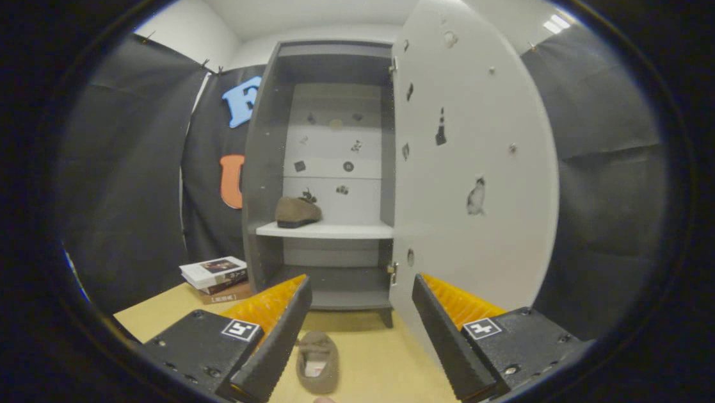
Question: Tell me the distance from the viewpoint to the spot at pixel (396, 246). Answer in a sentence.
Answer: I'd say 43.3 centimeters.

Question: Going by depth from the camera, is the spot at pixel (520, 206) the nearer one relative to the grey shoe cabinet at (262, 174)?
Answer: yes

Question: How distant is the spot at pixel (520, 206) from the grey shoe cabinet at (262, 174)? Answer in a sentence.
Answer: It comes to 52.8 centimeters.

Question: Which of these is closer to the viewer: the spot at pixel (338, 322) or the spot at pixel (240, 241)? Tell me briefly.
Answer: The spot at pixel (338, 322).

Question: Depth reading at the spot at pixel (216, 139)? Tell me briefly.
Answer: 87.6 centimeters.

Question: What's the spatial distance between the spot at pixel (338, 322) and the spot at pixel (204, 92)? Tell me briefly.
Answer: approx 152.8 centimeters

Question: Depth check: which is nearer the camera, the spot at pixel (363, 102) or the spot at pixel (204, 92)? Tell me briefly.
Answer: the spot at pixel (363, 102)

